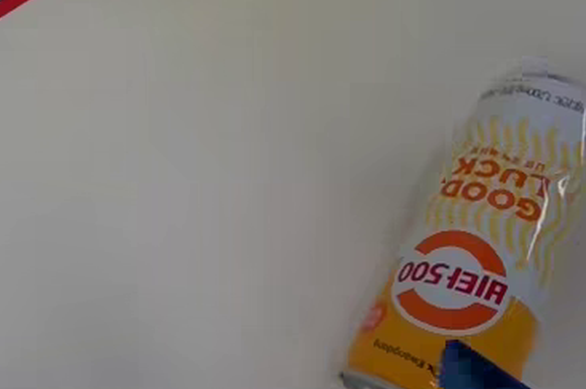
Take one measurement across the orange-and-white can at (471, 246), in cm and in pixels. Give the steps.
Physical size ≈ 4.7 cm
Endpoints: (416, 219), (546, 283)
Apparent size = √((546 − 416)² + (283 − 219)²) = 145 px
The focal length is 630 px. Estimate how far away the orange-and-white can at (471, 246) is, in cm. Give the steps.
Distance from the camera = focal length × physical size / apparent size = 630 × 4.7 / 145 = 20.4 cm
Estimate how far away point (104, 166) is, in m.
0.331
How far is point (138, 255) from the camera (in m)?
0.298
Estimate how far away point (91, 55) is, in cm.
37.7
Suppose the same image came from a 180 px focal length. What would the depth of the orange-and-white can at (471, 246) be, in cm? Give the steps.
Distance from the camera = focal length × physical size / apparent size = 180 × 4.7 / 145 = 5.8 cm
